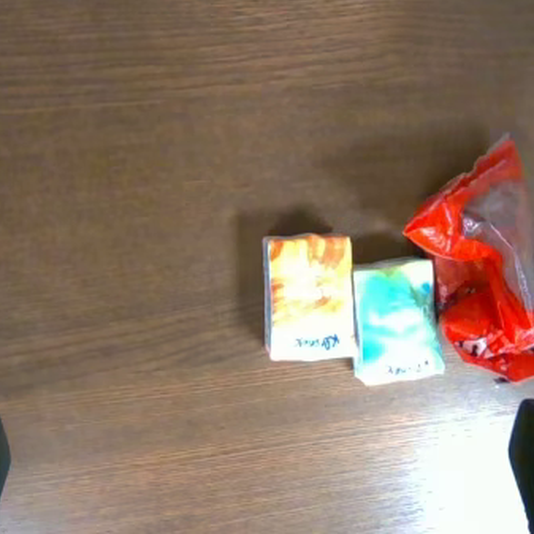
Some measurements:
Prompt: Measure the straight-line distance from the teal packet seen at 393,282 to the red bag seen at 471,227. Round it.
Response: about 6 centimeters

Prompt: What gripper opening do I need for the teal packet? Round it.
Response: about 5 centimeters

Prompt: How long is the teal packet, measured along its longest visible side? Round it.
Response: about 7 centimeters

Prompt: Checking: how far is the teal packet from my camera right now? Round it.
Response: about 32 centimeters

